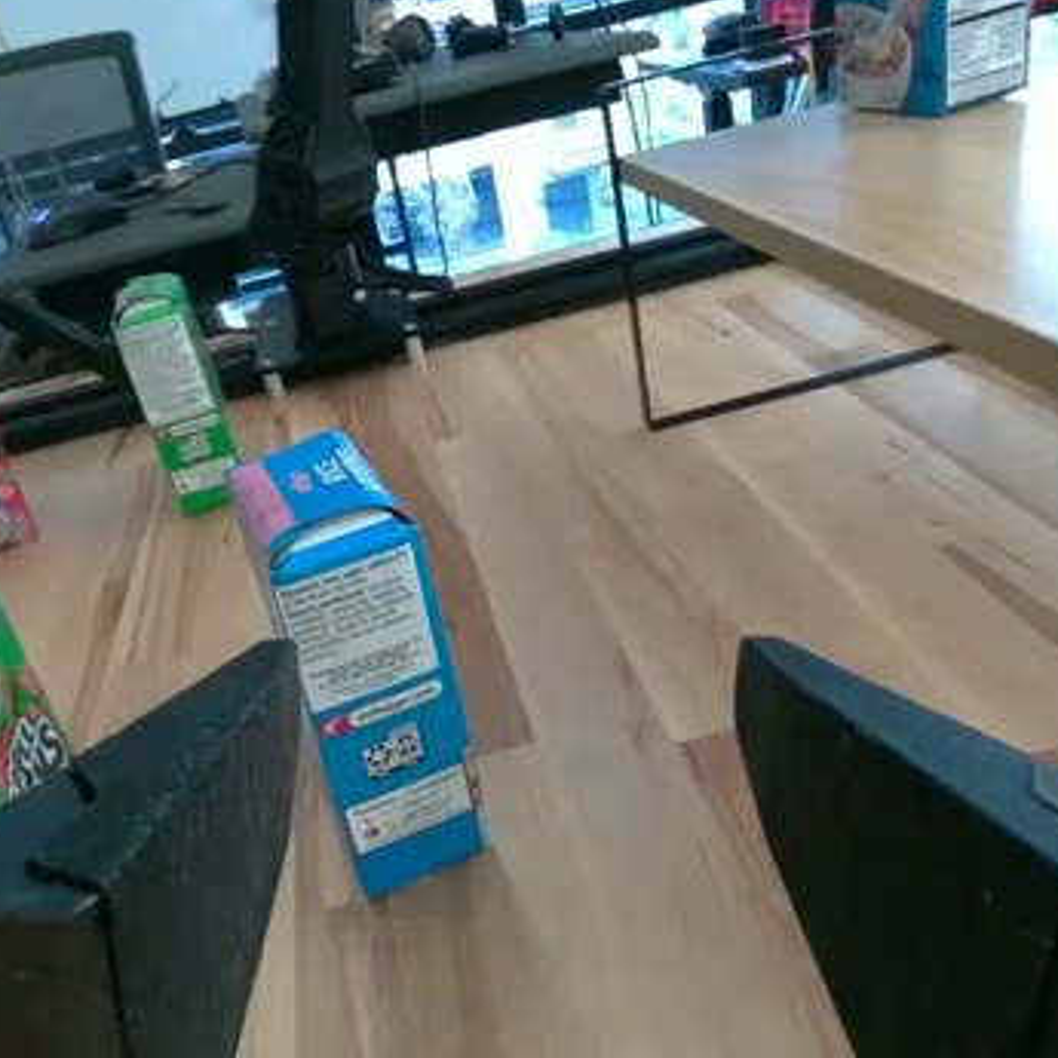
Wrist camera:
In this photo, would you say the blue box near column 930, row 10 is down or up from the green cereal box near column 167, row 366? Up
Is the green cereal box near column 167, row 366 less than 0.8 inches in width? Answer yes or no. No
Which direction, right or left, would a robot push the green cereal box near column 167, row 366 to get it to the blue box near column 930, row 10? Right
